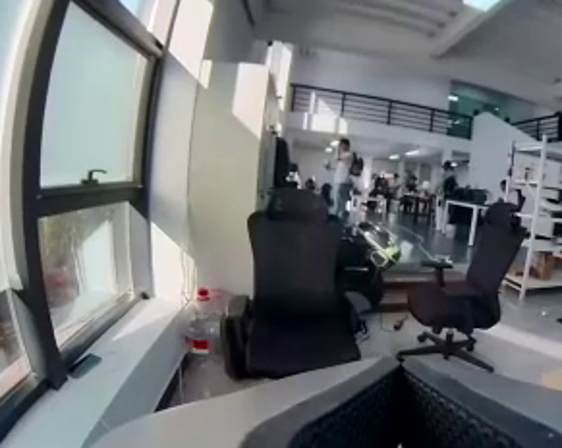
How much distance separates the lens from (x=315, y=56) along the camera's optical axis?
4.014 m

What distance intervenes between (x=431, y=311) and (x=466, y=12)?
233.6 cm

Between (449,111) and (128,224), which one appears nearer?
(128,224)

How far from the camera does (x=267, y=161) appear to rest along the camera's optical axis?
1957mm

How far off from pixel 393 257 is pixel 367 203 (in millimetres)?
2555

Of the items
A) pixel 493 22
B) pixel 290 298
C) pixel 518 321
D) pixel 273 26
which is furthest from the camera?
pixel 273 26

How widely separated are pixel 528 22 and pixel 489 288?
2.265 m

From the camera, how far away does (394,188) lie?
4.140m

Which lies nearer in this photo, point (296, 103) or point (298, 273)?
point (298, 273)

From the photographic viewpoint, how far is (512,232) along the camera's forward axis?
123.5 centimetres

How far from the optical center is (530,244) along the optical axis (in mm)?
2353

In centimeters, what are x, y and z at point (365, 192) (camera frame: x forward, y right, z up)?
(433.8, 127.7, 49.6)

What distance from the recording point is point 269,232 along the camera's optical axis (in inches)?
61.36

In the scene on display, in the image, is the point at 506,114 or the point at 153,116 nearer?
the point at 153,116

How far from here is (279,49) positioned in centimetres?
408.5

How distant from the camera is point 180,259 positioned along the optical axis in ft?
5.998

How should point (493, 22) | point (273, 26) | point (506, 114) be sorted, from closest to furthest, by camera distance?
point (493, 22) < point (273, 26) < point (506, 114)

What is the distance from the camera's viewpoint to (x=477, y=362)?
1434 millimetres

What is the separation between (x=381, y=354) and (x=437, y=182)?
10.023 ft

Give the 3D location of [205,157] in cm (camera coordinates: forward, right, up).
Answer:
(173.5, -44.0, 37.5)

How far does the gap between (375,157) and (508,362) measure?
337.7 cm

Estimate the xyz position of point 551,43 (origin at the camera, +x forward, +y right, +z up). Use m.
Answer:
(1.605, 2.309, 1.738)

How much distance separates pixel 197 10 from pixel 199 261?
4.848ft
